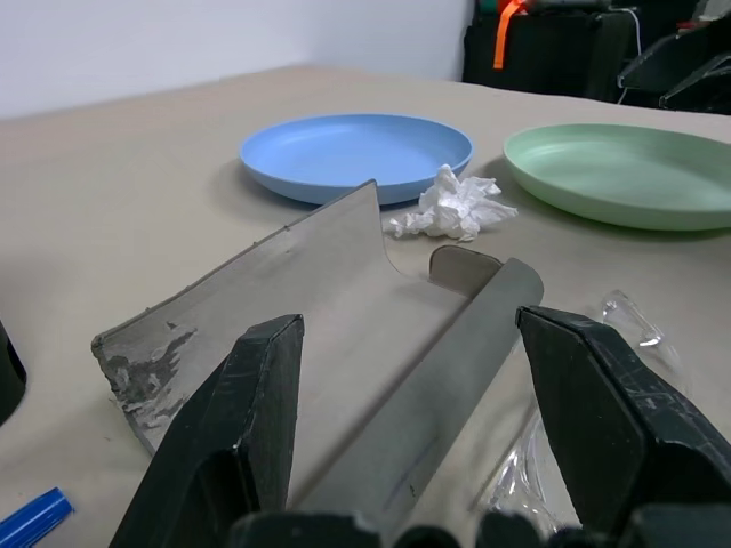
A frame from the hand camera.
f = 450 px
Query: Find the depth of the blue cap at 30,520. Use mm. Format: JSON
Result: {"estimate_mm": 131}
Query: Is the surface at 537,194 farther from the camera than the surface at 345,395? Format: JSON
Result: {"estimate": true}
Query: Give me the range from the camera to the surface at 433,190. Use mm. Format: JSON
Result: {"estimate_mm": 273}
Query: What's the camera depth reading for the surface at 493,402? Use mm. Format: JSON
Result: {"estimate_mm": 176}
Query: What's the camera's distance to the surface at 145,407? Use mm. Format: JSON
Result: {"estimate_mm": 143}
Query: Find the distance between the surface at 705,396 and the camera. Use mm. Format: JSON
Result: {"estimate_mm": 176}
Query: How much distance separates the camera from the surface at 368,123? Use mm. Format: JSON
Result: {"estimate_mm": 442}
